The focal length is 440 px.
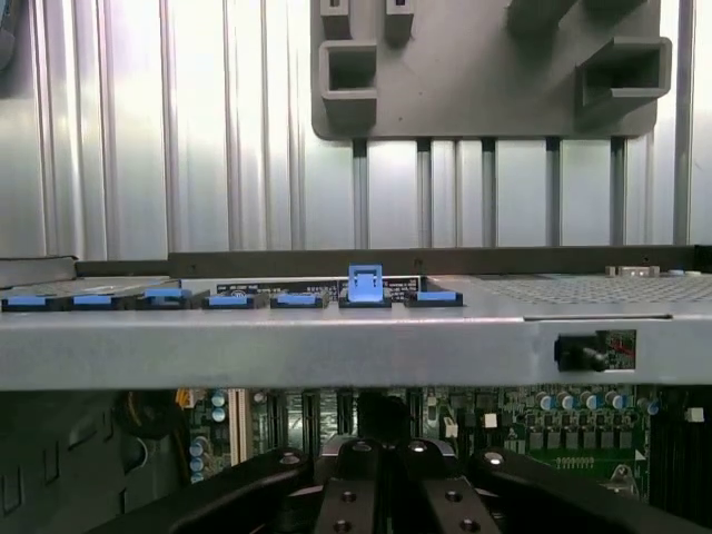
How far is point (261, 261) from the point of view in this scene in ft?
0.85

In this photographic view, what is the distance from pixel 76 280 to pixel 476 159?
0.25 metres

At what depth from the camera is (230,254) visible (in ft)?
0.85

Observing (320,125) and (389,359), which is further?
(320,125)

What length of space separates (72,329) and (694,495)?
32.5cm

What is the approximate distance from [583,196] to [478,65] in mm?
102

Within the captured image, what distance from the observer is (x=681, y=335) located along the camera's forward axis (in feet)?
0.34

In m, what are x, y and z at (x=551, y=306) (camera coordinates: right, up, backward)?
(0.056, -0.010, -0.125)

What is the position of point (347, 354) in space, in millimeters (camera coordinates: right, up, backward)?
(-2, -20, -106)

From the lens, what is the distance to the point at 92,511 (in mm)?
184

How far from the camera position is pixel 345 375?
0.11 metres

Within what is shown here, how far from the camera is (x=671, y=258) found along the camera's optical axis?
0.827 ft

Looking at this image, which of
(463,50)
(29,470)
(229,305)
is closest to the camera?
(229,305)

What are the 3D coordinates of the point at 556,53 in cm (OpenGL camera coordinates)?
(12.0, 13.0, -25.9)

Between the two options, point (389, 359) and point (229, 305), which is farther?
point (229, 305)

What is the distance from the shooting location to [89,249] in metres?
0.27

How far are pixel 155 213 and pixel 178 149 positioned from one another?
42mm

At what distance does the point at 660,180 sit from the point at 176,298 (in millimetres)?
286

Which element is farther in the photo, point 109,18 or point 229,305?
point 109,18

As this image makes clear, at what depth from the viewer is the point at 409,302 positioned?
127 mm

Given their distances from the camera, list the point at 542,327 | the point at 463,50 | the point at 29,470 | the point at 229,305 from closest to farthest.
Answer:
the point at 542,327
the point at 229,305
the point at 29,470
the point at 463,50

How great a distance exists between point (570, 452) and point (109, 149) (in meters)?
0.33

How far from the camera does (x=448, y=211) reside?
0.27 meters
